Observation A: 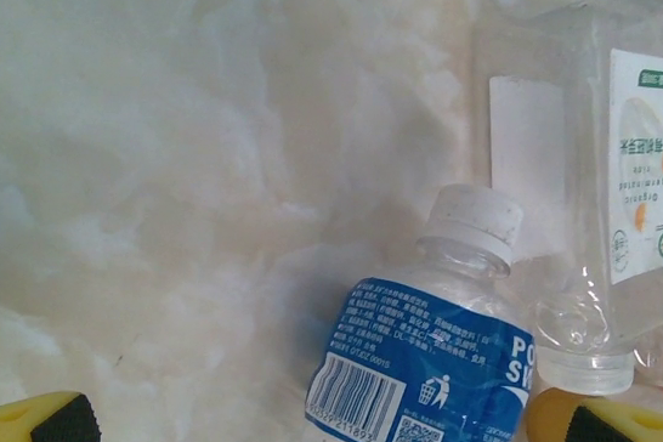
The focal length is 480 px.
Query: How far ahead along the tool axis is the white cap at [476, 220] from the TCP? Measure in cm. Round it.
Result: 7
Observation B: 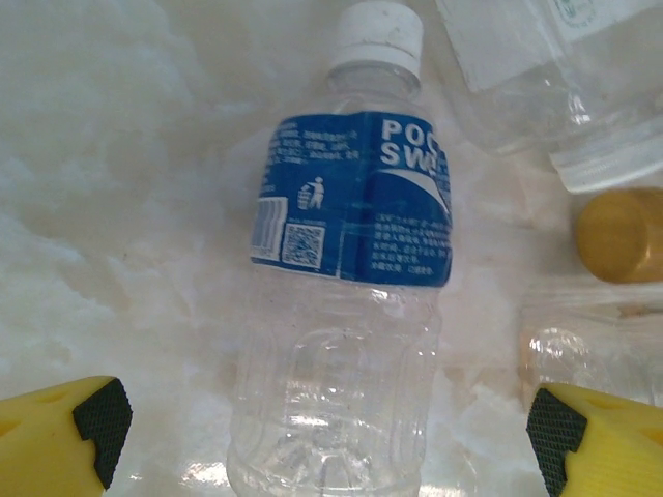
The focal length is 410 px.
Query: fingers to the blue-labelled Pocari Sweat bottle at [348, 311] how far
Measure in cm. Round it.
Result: 8
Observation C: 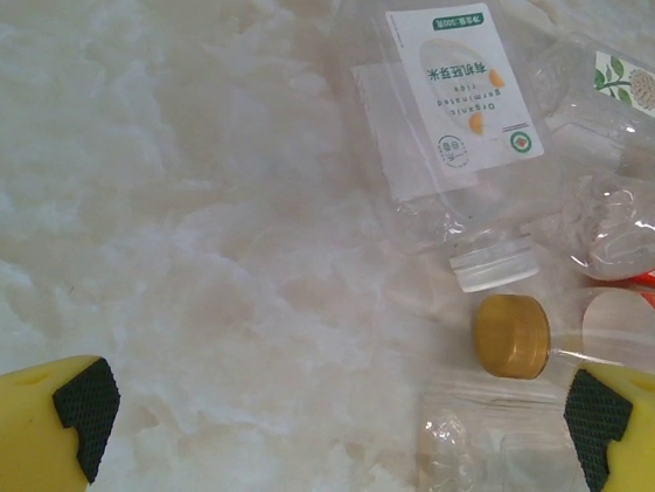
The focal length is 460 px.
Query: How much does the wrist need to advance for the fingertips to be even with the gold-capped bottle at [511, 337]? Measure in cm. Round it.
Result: 9
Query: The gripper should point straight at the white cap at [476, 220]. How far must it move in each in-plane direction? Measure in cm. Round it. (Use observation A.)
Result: right by 5, up by 1
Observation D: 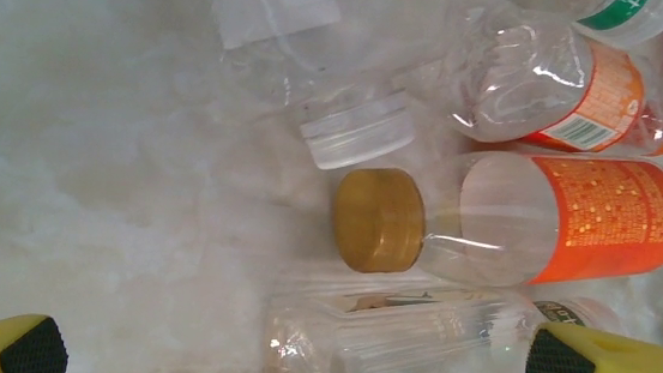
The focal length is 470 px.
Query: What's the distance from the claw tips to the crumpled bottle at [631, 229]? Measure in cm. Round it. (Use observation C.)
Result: 21
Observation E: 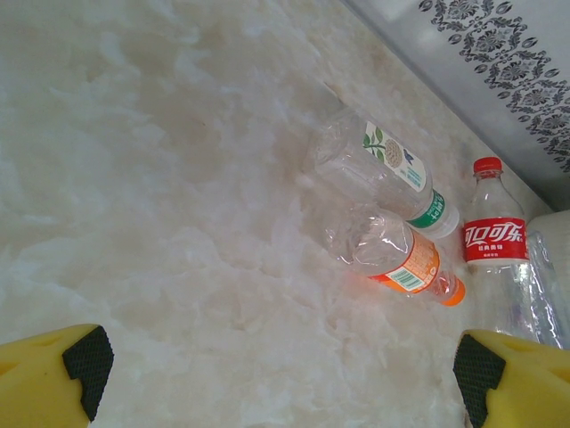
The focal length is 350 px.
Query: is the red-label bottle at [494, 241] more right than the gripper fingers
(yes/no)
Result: yes
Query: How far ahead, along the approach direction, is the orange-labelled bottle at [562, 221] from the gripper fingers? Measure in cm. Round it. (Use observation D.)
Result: 8
